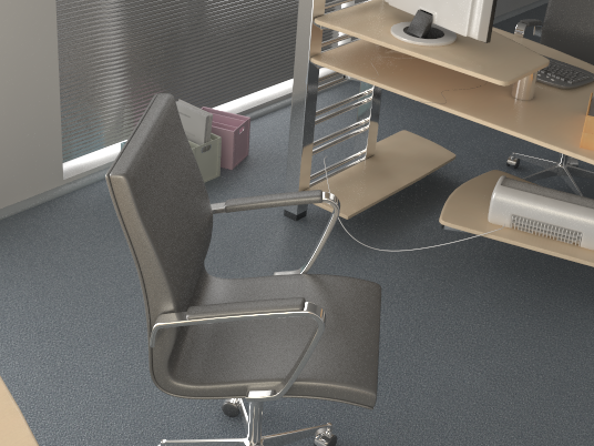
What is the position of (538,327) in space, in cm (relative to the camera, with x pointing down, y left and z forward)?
(38, -88, 358)

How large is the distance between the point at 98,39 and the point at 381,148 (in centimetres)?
135

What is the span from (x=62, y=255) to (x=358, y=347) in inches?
65.7

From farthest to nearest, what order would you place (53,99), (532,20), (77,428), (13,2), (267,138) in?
(267,138), (532,20), (53,99), (13,2), (77,428)

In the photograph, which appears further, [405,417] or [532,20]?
[532,20]

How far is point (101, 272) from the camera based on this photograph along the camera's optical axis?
370 cm

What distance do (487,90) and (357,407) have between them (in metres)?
1.28

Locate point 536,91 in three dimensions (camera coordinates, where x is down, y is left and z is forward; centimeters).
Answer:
(-49, -90, 363)

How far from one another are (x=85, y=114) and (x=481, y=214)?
1755 mm

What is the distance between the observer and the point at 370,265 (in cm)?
387

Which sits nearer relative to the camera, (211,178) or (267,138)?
(211,178)

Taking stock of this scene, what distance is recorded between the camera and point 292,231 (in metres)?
4.06

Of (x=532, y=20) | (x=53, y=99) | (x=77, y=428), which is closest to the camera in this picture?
(x=77, y=428)

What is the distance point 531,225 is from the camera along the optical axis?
11.7ft

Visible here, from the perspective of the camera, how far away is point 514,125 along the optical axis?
333cm

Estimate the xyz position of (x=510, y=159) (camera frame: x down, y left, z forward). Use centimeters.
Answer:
(-31, -103, 471)

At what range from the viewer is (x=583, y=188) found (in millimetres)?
4600

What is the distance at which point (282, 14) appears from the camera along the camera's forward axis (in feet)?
16.5

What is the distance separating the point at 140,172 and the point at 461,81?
1.78m

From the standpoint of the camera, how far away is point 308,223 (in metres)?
4.13

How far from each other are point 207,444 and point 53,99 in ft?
5.87

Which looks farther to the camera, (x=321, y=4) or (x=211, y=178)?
(x=211, y=178)

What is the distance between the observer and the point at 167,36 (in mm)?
4456
